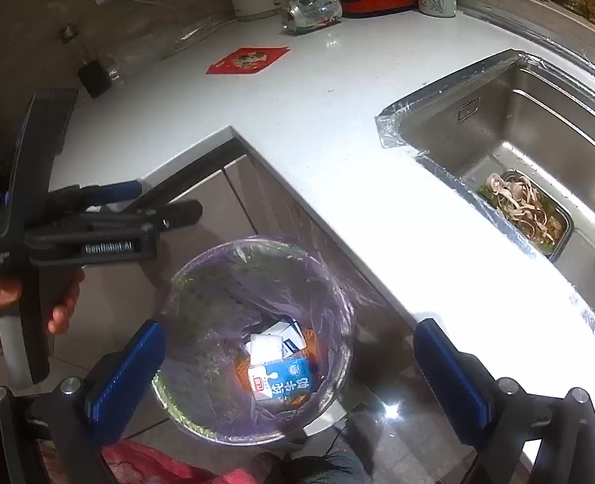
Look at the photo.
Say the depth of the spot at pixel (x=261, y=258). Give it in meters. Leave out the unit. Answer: 0.397
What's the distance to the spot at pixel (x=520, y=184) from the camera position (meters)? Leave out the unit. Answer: 0.413
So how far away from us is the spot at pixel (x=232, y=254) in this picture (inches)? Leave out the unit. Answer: 16.0
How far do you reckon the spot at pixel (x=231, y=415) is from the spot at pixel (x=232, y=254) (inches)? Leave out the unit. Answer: 8.7
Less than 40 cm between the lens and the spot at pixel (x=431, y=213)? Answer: Yes
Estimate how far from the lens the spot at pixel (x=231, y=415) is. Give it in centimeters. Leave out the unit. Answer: 34.0
